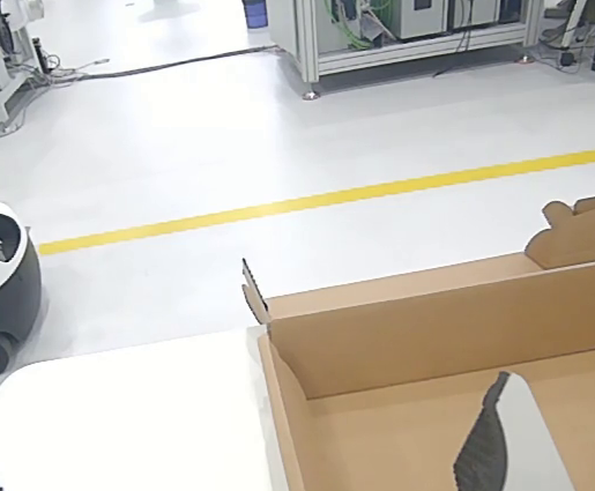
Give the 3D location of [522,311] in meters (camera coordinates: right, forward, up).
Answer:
(0.157, 0.412, -0.047)

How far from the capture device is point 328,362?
15.65 inches

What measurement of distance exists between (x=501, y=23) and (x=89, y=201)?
2401 millimetres

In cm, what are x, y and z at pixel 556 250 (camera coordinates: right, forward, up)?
(26.4, 61.7, -0.7)

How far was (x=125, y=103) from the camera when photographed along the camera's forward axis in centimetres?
348.2

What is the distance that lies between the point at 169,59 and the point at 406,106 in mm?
2016

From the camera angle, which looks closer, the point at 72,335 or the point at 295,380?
the point at 295,380

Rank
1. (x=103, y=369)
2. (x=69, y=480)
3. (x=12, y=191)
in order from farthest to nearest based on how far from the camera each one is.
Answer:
(x=12, y=191) > (x=103, y=369) > (x=69, y=480)

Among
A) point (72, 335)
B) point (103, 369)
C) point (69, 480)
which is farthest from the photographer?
point (72, 335)

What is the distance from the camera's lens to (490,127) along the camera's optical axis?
2.61 metres

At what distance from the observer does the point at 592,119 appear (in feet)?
8.52

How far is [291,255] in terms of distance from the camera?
1908 mm

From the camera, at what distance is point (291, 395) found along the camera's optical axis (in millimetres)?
344

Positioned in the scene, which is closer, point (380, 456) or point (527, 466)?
point (527, 466)

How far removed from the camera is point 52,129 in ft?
10.71

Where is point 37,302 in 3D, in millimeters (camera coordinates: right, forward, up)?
(-800, 1618, -163)

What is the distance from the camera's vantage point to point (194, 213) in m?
2.21

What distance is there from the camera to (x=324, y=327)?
0.39 meters

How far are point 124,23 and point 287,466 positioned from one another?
5474 millimetres

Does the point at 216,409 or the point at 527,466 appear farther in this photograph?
the point at 216,409

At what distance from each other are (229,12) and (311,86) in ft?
6.81

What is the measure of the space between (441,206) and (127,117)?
1.99m

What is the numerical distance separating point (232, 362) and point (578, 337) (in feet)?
0.83
